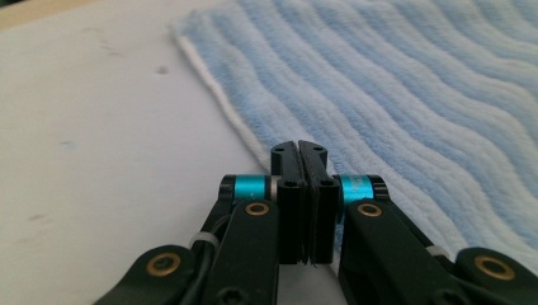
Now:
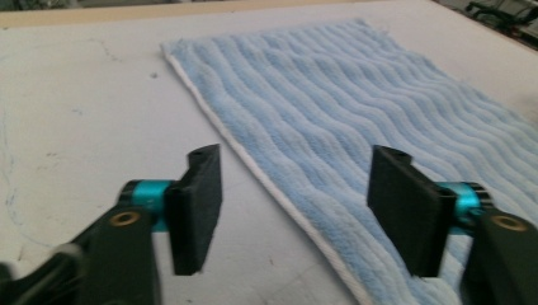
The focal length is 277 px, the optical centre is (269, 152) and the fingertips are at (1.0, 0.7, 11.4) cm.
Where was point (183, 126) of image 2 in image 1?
[203, 150]
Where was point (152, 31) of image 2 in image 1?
[160, 1]
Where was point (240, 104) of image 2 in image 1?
[285, 106]
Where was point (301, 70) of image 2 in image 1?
[374, 27]
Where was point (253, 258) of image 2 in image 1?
out of view
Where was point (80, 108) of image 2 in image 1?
[71, 138]
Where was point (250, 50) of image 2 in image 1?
[294, 7]
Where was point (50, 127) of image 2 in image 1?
[36, 174]
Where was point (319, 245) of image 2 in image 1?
out of view
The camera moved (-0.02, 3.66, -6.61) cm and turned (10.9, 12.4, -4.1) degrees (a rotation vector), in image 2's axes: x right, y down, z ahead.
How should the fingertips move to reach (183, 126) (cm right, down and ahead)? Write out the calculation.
Match in image 1: (203, 150)
Lens distortion: small
With the camera's turn undone = (203, 150) rotated by (-10.9, -12.4, 4.1) degrees = (132, 198)
Disparity in y = 198 - 126 = 72 px
Pixels from centre = 198 - 152 = 46 px
Depth = (focal length × move down - pixels from centre × move ahead) / disparity = (277 × 3.66 - 46 × (-6.61)) / 72 = (1013.82 - (-304.06)) / 72 = 1317.88 / 72 = 18.3 cm
Right of the camera = (x - centre x) × depth / focal length = (183 - 269) × 18.3 / 277 = -5.7 cm
Down from the camera = (y - centre y) × depth / focal length = (126 - 152) × 18.3 / 277 = -1.7 cm
Offset = (right, down, depth) - fingertips = (-5.7, -1.7, 18.3) - (1.0, 0.7, 11.4) = (-6.7, -2.4, 6.9) cm
Would closing now pinch that exact spot? no
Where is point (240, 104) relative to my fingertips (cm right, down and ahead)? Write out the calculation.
Match in image 1: (285, 106)
Lens distortion: small
With the camera's turn undone = (285, 106) rotated by (-10.9, -12.4, 4.1) degrees = (226, 158)
Disparity in y = 158 - 104 = 54 px
Pixels from centre = 158 - 152 = 6 px
Depth = (focal length × move down - pixels from centre × move ahead) / disparity = (277 × 3.66 - 6 × (-6.61)) / 54 = (1013.82 - (-39.66)) / 54 = 1053.48 / 54 = 19.5 cm
Right of the camera = (x - centre x) × depth / focal length = (240 - 269) × 19.5 / 277 = -2.0 cm
Down from the camera = (y - centre y) × depth / focal length = (104 - 152) × 19.5 / 277 = -3.4 cm
Offset = (right, down, depth) - fingertips = (-2.0, -3.4, 19.5) - (1.0, 0.7, 11.4) = (-3.0, -4.1, 8.1) cm
Would closing now pinch that exact spot? no
